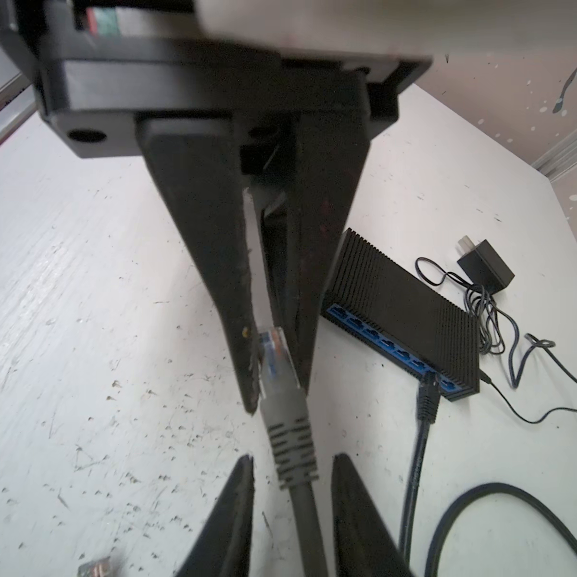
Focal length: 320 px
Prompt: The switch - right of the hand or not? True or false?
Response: true

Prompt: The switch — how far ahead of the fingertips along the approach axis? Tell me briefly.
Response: Approximately 15cm.

